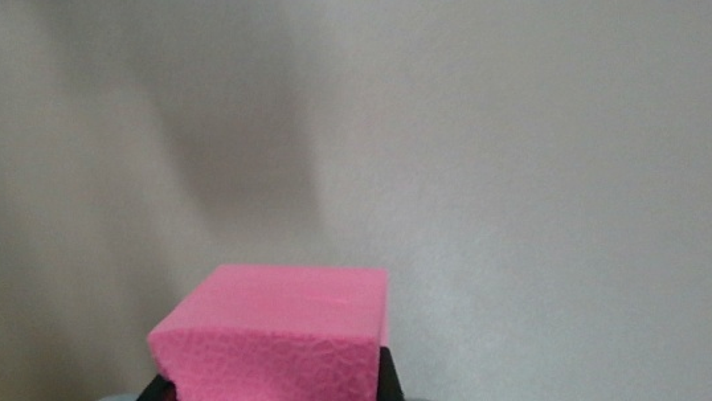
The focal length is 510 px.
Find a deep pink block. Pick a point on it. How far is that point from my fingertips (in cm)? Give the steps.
Where the fingertips would meet: pixel (282, 388), depth ≈ 16.4 cm
Deep pink block: pixel (267, 351), depth ≈ 12.5 cm
Ahead = object depth - fingertip depth = 12.5 - 16.4 = -3.9 cm
Right of the fingertips ≈ -0.1 cm
Down from the fingertips ≈ -2.4 cm
Distance = √(ahead² + right² + down²) = √((-3.9)² + (-0.1)² + (-2.4)²) = 4.6 cm
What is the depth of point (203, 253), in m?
0.294
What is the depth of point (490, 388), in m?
0.305
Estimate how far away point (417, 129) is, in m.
0.276
